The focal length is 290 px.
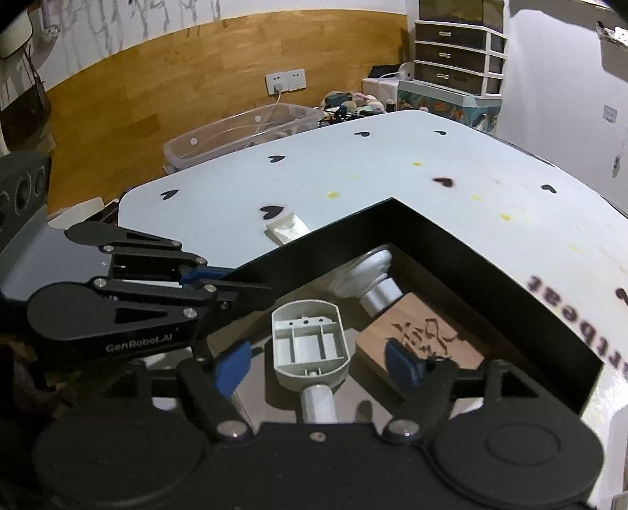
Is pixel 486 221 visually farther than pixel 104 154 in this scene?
No

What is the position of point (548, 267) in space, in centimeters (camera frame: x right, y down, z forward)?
(24.1, -0.5, 24.1)

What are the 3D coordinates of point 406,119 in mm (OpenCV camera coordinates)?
(192, -345, 572)

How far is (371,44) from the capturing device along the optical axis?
1.010 meters

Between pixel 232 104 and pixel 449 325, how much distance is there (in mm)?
1075

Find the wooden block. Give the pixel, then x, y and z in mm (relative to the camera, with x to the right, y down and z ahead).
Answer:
[424, 341], at (68, 45, 180)

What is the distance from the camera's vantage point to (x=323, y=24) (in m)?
0.859

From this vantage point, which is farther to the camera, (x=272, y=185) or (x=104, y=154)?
(x=104, y=154)

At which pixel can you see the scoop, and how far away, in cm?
[310,345], 18.8 cm

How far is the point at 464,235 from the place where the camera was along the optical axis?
28.5 cm

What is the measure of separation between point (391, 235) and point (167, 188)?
0.364 metres

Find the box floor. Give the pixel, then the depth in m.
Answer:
(271, 388), 0.188 m

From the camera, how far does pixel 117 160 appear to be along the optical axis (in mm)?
805

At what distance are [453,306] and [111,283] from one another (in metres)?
0.215

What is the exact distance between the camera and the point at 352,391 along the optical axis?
18.2 centimetres

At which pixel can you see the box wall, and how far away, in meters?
(471, 251), 0.171 meters

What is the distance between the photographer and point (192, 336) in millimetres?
132

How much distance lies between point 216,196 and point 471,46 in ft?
3.296

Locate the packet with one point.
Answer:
(287,232)

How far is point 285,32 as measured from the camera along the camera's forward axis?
823 mm

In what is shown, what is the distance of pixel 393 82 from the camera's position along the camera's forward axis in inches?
39.46

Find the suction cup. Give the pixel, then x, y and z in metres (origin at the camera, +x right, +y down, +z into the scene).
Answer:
(369,279), at (0.034, 0.004, 0.201)

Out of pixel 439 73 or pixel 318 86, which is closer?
pixel 439 73
